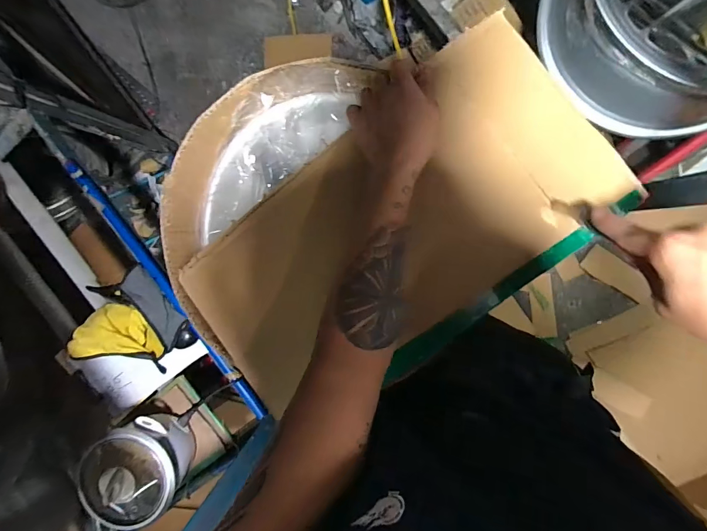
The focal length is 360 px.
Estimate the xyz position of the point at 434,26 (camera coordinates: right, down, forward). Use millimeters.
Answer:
(182, -538, 814)

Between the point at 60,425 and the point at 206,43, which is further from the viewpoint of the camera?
the point at 206,43

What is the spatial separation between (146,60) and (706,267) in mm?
1990

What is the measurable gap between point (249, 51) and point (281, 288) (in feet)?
5.101

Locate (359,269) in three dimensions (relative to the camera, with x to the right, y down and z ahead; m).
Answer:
(0.007, 0.004, 0.370)

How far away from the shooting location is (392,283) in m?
0.382

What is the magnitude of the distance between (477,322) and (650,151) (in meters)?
0.662

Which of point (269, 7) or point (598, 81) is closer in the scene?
point (598, 81)

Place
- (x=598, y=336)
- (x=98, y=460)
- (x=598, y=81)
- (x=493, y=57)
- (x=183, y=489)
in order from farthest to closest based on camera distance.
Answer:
(x=598, y=336) → (x=183, y=489) → (x=98, y=460) → (x=598, y=81) → (x=493, y=57)

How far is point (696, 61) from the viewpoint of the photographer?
53.3cm

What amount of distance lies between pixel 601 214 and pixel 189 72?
1.788 m

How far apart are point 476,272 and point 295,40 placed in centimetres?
138.5

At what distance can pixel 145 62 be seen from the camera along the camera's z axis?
62.82 inches

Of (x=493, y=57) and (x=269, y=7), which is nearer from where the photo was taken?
(x=493, y=57)

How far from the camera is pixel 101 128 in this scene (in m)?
1.181

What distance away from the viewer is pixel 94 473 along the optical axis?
0.773 meters

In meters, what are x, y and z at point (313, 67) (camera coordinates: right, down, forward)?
(-0.052, -0.253, 0.462)

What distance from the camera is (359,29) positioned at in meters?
1.352

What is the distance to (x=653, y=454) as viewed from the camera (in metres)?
1.305

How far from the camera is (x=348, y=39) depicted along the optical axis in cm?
148.1

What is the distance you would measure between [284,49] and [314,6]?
23.8 cm

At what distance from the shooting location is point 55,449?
3.662 feet

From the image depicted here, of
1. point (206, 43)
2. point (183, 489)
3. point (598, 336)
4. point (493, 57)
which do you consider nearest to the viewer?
point (493, 57)
